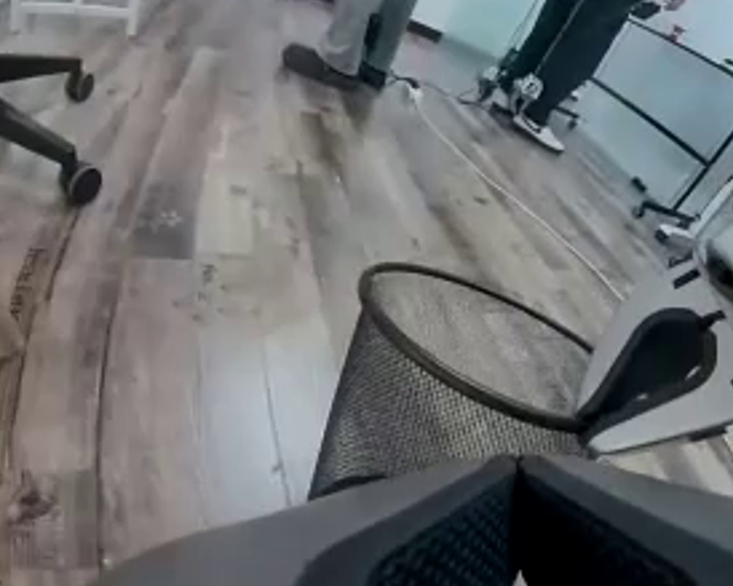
i need the depth for the surface at (196,276)
A rough figure will do.
62 cm
what is distance of the surface at (474,4) to the camera
A rough figure will do.
243 cm
From where the camera is, is the surface at (656,426) the more distant one compared to the surface at (605,177)? Reply YES or NO.
NO
In this picture, how far from the camera is the surface at (589,108)? A rough figure will do.
213 cm
the depth at the surface at (678,477)? A rough figure will do.
54 cm
